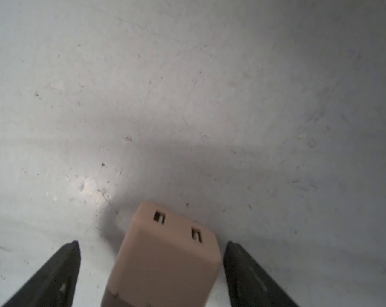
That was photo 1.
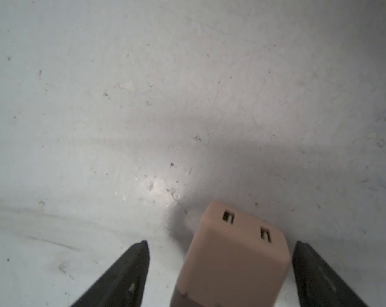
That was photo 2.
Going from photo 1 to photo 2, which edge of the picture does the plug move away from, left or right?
left

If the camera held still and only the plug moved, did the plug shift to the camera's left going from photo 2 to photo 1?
yes

